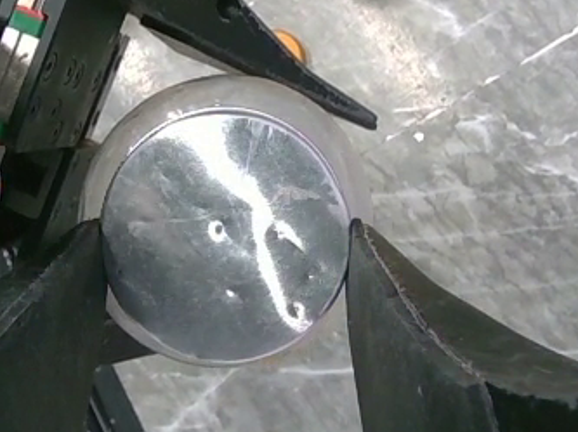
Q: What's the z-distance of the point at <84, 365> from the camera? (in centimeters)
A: Around 12.6 cm.
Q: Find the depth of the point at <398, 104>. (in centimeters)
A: Around 43.7 cm.
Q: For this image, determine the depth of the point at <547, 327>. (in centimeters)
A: Around 42.5 cm.
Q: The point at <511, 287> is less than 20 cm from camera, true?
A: No.
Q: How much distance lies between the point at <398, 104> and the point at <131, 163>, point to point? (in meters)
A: Around 0.322 m.
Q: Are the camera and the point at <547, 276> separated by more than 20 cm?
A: Yes.
